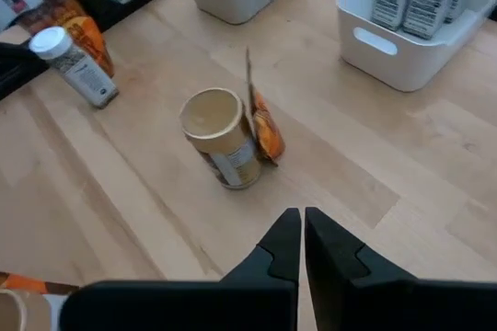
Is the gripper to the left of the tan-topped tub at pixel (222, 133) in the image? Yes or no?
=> No
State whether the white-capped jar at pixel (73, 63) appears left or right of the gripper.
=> Left
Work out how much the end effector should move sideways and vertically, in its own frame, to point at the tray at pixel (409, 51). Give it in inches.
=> Right 5.4in, up 2.4in
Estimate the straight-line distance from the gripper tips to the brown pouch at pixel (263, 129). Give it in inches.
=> ~7.8in
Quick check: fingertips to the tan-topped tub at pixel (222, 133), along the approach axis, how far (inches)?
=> ~5.9in
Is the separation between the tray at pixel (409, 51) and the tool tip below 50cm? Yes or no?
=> Yes
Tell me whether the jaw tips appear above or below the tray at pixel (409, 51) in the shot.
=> Below
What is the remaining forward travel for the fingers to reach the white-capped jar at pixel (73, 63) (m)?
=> ~0.306m
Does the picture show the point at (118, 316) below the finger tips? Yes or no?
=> Yes
